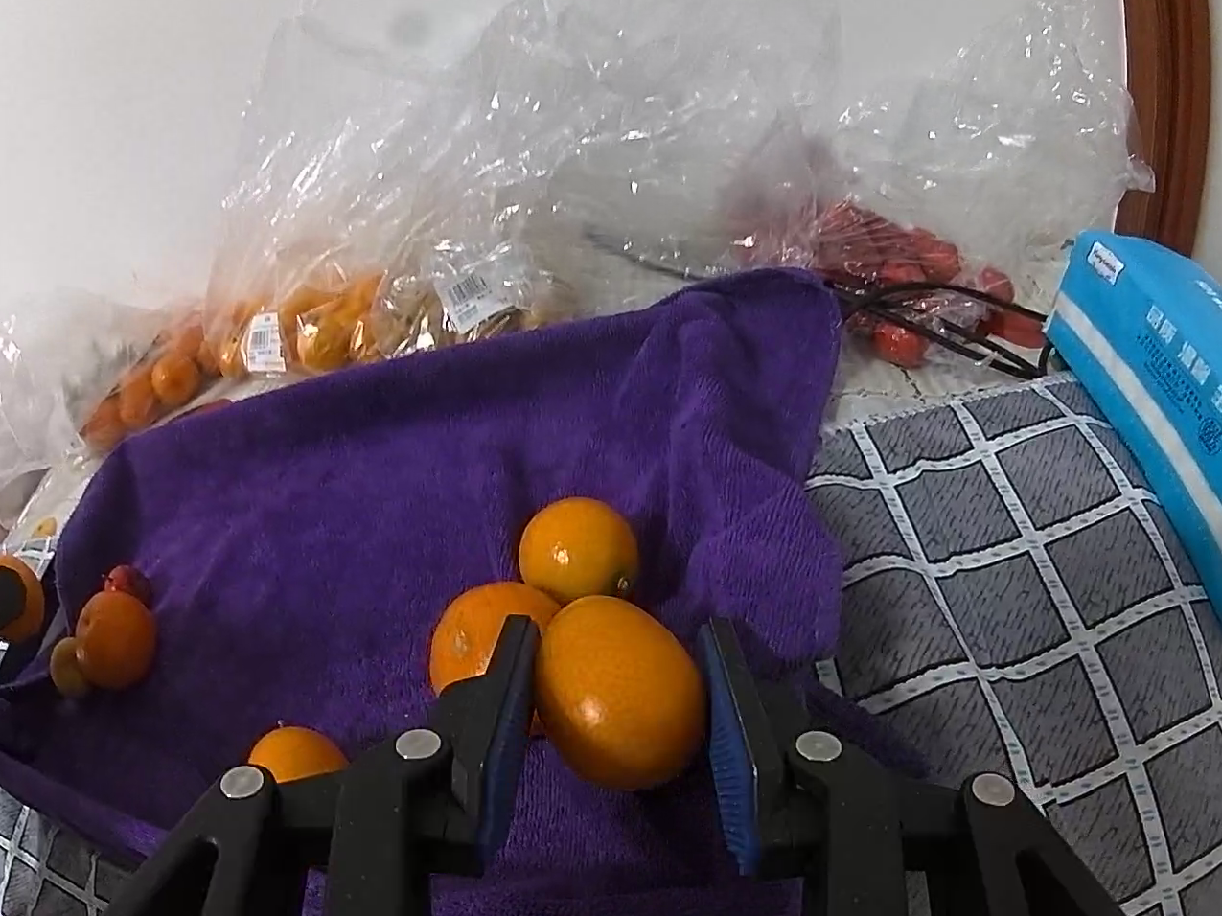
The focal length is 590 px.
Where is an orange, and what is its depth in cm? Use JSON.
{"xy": [619, 695], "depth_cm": 9.6}
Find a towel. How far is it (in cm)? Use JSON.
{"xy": [306, 526], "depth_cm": 22.1}
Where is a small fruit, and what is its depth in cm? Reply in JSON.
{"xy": [289, 751], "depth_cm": 12.1}
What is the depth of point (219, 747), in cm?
15.1
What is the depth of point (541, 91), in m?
0.215
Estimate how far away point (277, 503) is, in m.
0.236
